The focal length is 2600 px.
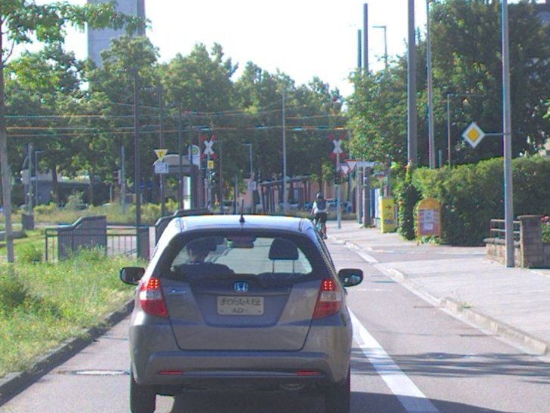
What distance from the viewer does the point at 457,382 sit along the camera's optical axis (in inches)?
931

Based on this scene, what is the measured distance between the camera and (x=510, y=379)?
24.3 m

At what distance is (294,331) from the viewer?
728 inches

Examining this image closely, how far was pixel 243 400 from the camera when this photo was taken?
1882cm

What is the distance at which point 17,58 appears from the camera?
3296cm

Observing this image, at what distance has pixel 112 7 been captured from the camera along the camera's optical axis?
3461 centimetres

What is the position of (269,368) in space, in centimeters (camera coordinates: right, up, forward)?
(-4, -114, 1846)

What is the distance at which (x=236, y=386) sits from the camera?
18532 millimetres

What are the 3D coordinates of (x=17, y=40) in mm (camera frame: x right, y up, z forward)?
(-3136, 2002, 31818)

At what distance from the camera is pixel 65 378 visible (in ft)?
78.3

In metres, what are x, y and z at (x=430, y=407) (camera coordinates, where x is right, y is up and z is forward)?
(1.24, -1.59, 20.67)

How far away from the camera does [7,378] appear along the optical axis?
21.8 metres
